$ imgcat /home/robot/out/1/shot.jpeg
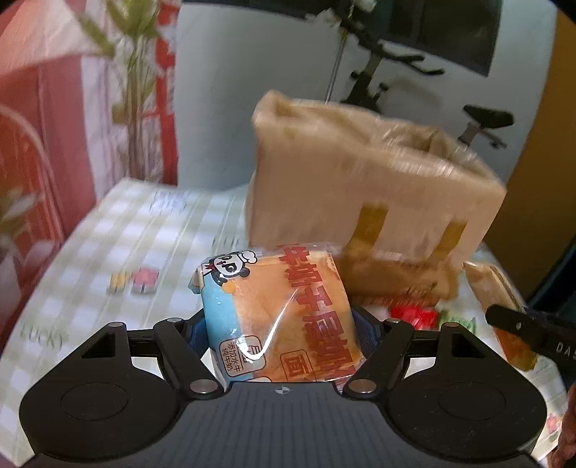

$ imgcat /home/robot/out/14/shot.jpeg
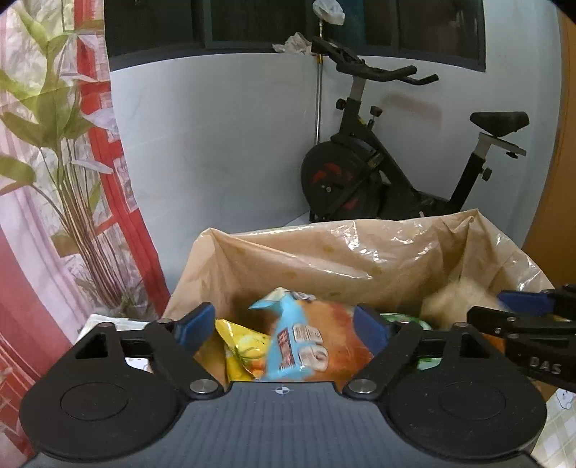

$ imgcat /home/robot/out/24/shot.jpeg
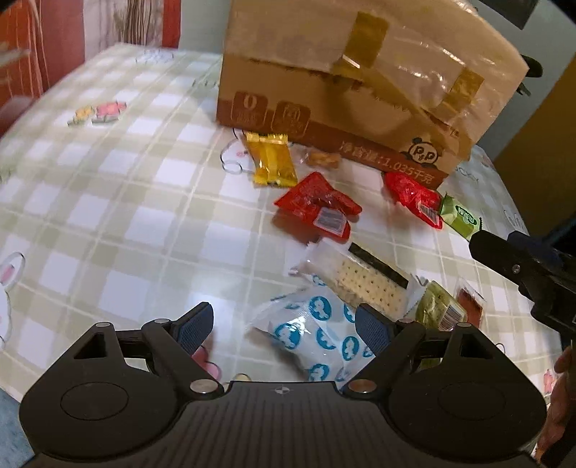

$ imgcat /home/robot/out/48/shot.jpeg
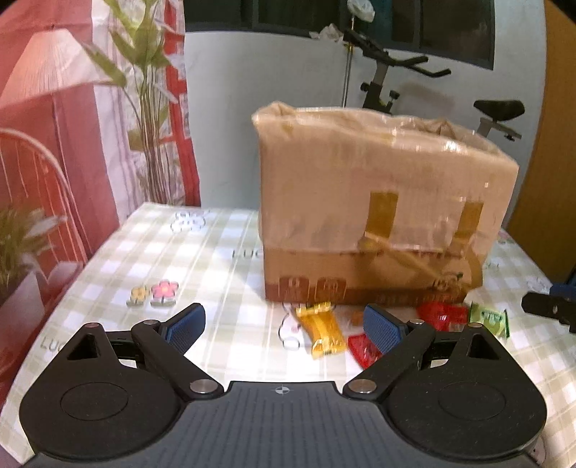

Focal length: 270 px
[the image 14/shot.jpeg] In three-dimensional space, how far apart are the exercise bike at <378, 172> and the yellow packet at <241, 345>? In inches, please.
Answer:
about 42.9 in
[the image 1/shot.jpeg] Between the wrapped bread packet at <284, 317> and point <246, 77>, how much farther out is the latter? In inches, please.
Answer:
about 37.8 in
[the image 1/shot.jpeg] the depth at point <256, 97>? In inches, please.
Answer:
about 46.8 in
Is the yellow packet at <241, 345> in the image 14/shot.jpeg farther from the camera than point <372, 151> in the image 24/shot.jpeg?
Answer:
no
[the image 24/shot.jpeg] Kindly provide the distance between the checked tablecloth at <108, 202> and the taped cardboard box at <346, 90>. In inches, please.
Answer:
about 9.2 in
